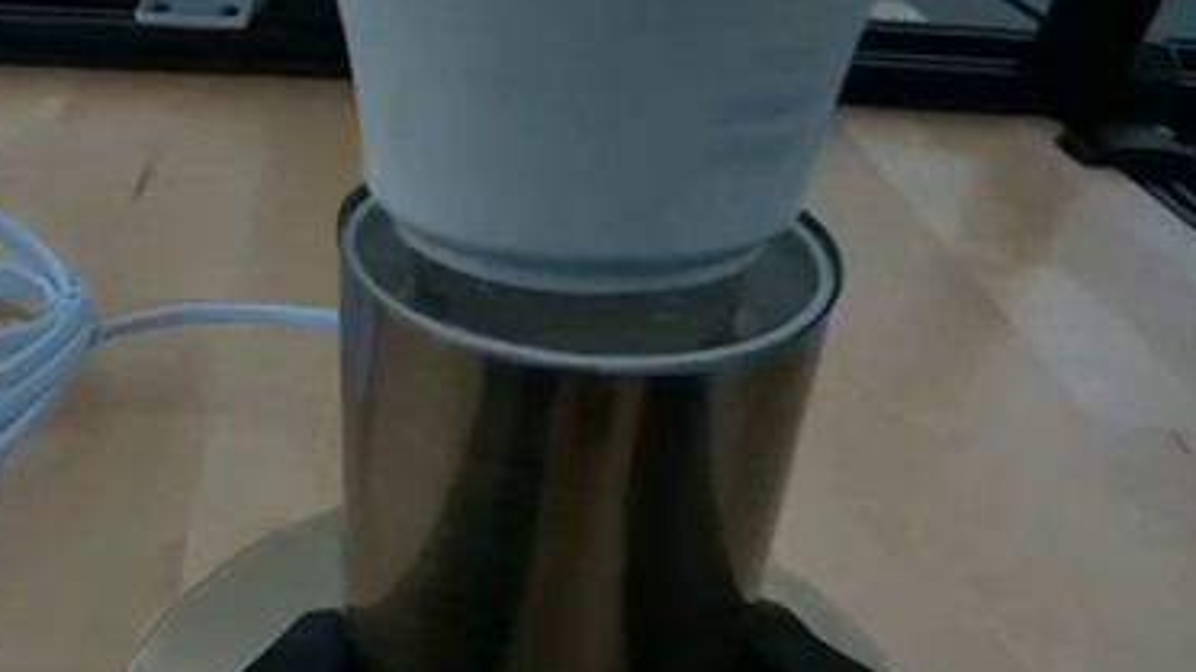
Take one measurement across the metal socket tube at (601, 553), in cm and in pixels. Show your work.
True size ≈ 3.4 cm
Edge pixels: (345, 541), (762, 562)
Size in the image = √((762 - 345)² + (562 - 541)²) = 418 px
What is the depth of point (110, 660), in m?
0.22
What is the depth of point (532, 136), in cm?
6.1
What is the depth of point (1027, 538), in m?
0.27
